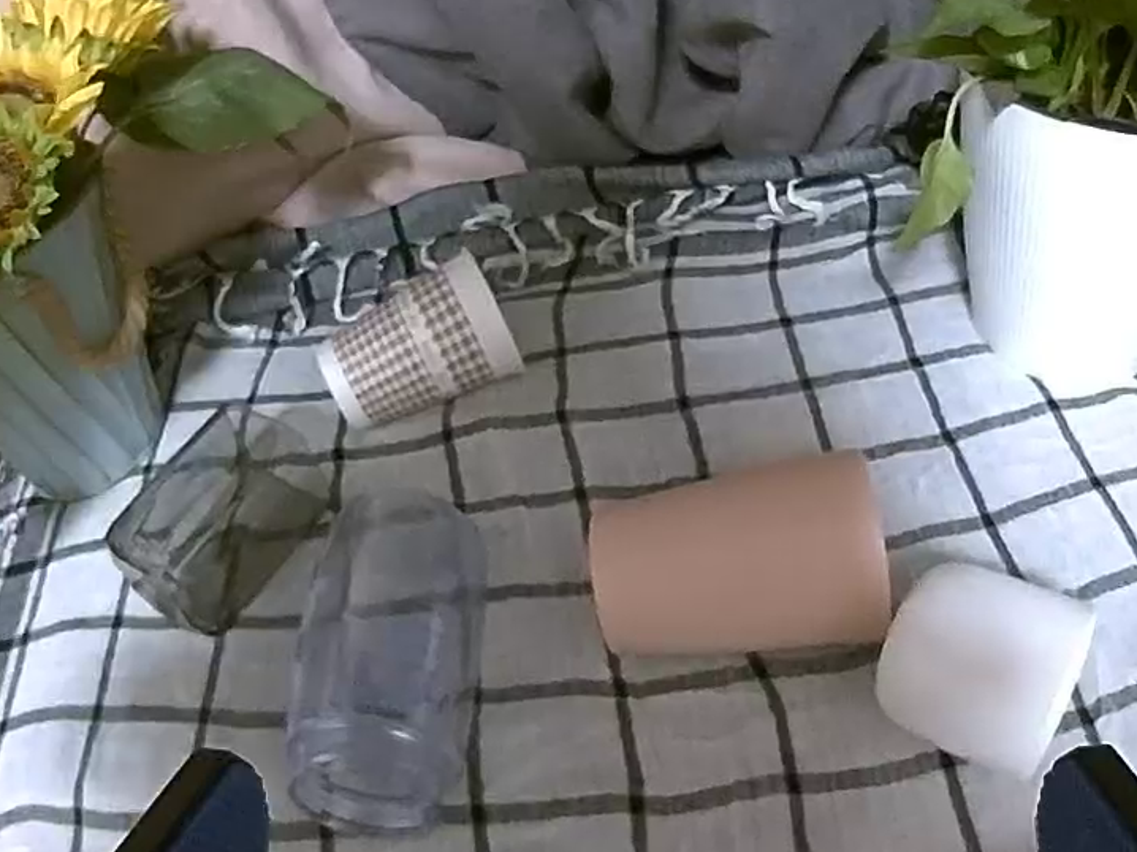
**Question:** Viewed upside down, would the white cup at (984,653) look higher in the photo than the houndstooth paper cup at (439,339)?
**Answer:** Yes

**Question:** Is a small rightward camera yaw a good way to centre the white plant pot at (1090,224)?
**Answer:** Yes

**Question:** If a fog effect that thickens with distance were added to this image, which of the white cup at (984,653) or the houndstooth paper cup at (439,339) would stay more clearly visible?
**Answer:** The white cup

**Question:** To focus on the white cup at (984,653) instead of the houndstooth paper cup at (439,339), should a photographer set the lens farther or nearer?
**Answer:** Nearer

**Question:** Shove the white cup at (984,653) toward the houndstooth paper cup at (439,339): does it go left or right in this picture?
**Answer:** Left

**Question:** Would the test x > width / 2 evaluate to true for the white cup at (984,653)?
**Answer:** Yes

